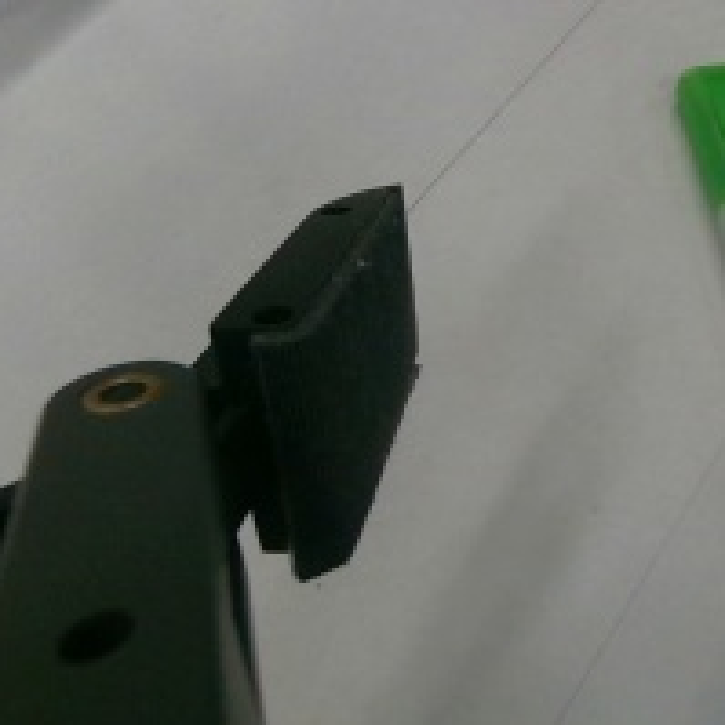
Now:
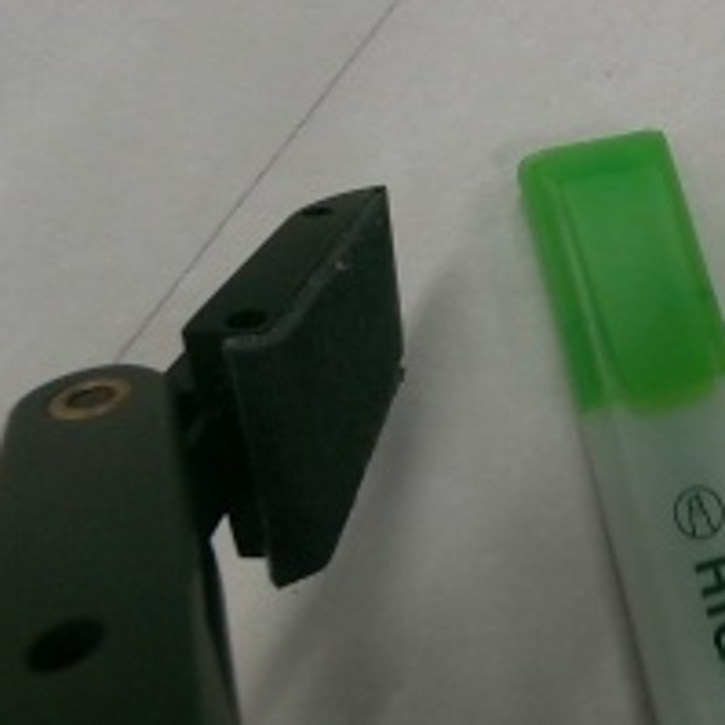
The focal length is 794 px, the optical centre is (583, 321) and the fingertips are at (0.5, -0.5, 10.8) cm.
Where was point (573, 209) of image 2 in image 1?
[716, 97]
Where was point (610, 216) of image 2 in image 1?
out of view
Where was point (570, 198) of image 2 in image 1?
[713, 90]
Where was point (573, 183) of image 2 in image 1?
[715, 82]
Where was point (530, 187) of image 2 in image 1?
[685, 93]
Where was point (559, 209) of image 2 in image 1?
[706, 98]
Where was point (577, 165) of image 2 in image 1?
[716, 73]
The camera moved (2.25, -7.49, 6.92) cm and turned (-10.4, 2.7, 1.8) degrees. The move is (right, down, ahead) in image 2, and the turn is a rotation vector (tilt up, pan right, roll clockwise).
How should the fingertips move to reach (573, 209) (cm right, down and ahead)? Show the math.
In image 1: (716, 97)
Lens distortion: small
Corrected for the turn = (716, 97) rotated by (10.4, -2.7, -1.8) degrees = (676, -71)
Disparity in y = -71 - 209 = -280 px
Pixels from centre = -71 - 321 = -392 px
Depth = (focal length × move down - pixels from centre × move ahead) / disparity = (794 × (-7.49) - (-392) × 6.92) / (-280) = (-5947.06 - (-2712.64)) / (-280) = -3234.42 / (-280) = 11.6 cm
Right of the camera = (x - centre x) × depth / focal length = (573 - 583) × 11.6 / 794 = -0.1 cm
Down from the camera = (y - centre y) × depth / focal length = (209 - 321) × 11.6 / 794 = -1.6 cm
Offset = (right, down, depth) - fingertips = (-0.1, -1.6, 11.6) - (0.5, -0.5, 10.8) = (-0.6, -1.1, 0.8) cm
Is that point where the fingertips would close? maybe
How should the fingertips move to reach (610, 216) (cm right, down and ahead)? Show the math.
In image 1: out of view, so can't triangulate
Depth ≈ 11.4 cm
Right of the camera = (x - centre x) × depth / focal length = (610 - 583) × 11.4 / 794 = 0.4 cm
Down from the camera = (y - centre y) × depth / focal length = (216 - 321) × 11.4 / 794 = -1.5 cm
Offset = (right, down, depth) - fingertips = (0.4, -1.5, 11.4) - (0.5, -0.5, 10.8) = (-0.1, -1.0, 0.6) cm
Is that point where the fingertips would close? maybe
